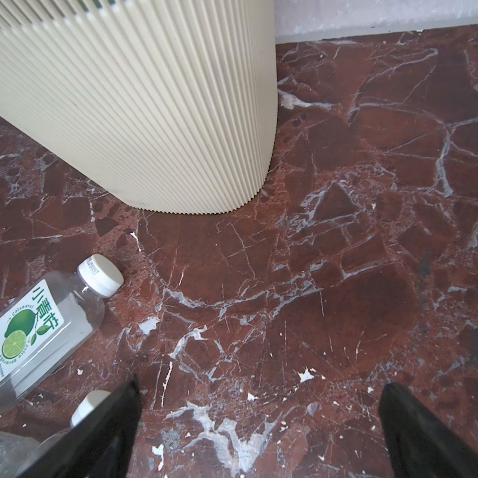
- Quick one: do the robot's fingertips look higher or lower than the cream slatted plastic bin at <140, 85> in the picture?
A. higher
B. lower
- B
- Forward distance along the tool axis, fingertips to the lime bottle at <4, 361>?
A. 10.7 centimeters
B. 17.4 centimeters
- A
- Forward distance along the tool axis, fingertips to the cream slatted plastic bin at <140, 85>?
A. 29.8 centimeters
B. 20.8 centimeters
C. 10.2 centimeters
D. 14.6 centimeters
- C
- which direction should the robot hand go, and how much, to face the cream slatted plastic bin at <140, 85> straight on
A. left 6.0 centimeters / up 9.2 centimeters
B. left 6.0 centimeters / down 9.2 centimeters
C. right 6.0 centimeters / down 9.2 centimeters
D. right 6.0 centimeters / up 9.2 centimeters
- A
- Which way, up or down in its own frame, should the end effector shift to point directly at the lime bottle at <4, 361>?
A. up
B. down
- B
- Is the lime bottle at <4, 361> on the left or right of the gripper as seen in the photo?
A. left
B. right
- A
